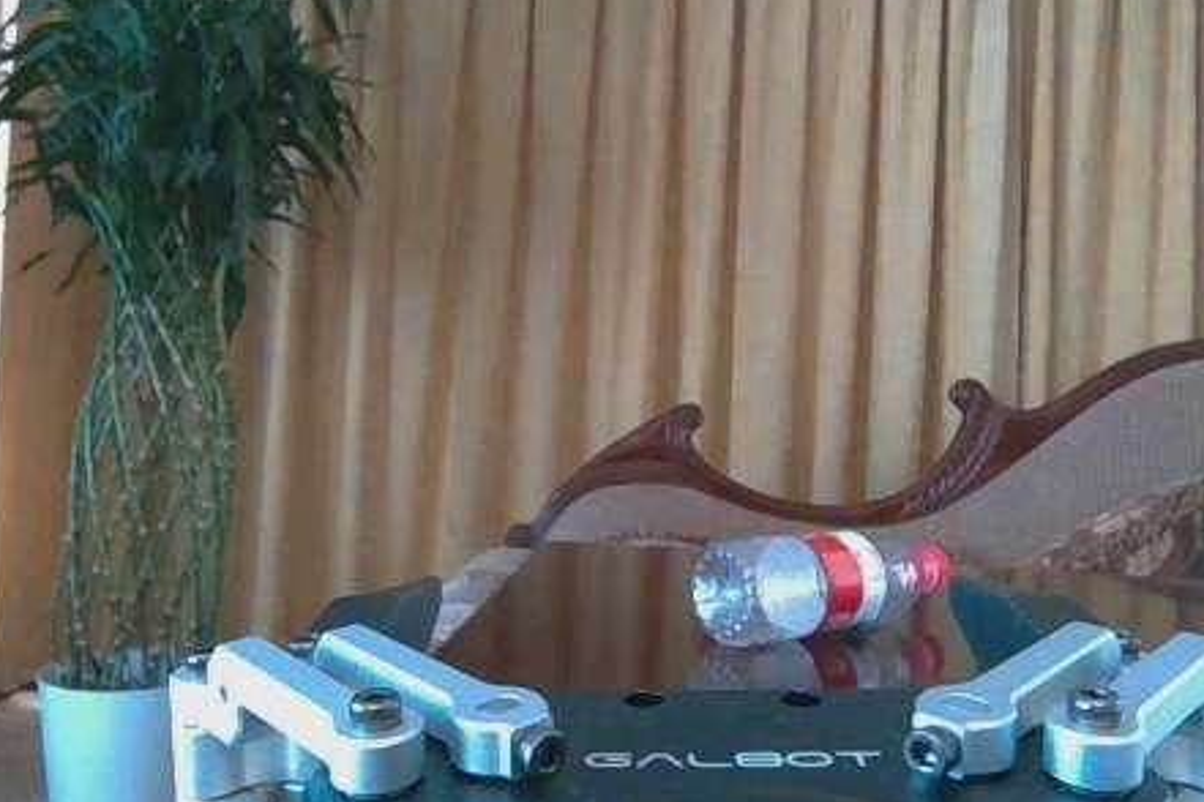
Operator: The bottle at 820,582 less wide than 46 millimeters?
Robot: no
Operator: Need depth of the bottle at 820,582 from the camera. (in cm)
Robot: 65.5
